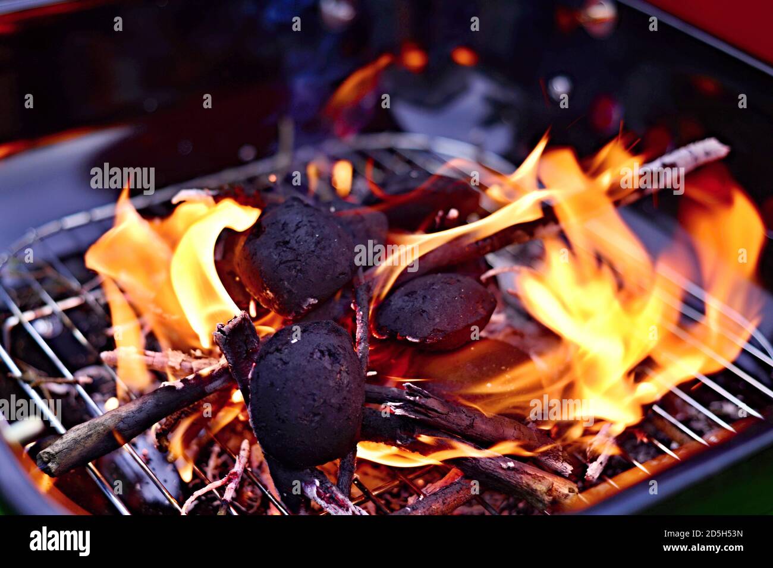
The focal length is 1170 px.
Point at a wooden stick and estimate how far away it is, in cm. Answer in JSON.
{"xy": [551, 221], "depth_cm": 58.6}
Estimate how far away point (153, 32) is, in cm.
67.1
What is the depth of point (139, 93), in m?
0.694
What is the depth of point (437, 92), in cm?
77.6
